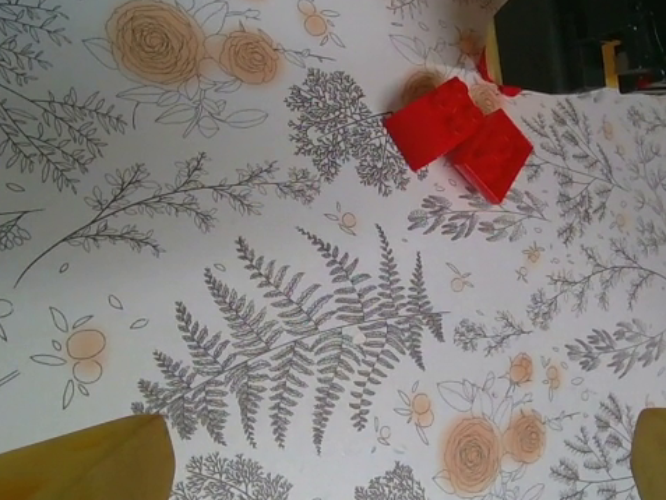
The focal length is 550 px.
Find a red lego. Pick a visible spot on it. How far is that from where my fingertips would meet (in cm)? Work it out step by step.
Where the fingertips would meet: at (401, 436), depth ≈ 9.4 cm
Red lego: at (490, 158), depth ≈ 29.9 cm
Ahead = object depth - fingertip depth = 29.9 - 9.4 = 20.5 cm
Right of the fingertips ≈ 5.3 cm
Down from the fingertips ≈ -7.7 cm
Straight-line distance = sqrt(ahead^2 + right^2 + down^2) = sqrt(20.5^2 + 5.3^2 + (-7.7)^2) = 22.5 cm
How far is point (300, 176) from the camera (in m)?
0.261
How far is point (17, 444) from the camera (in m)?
0.187
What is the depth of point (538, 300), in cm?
33.3
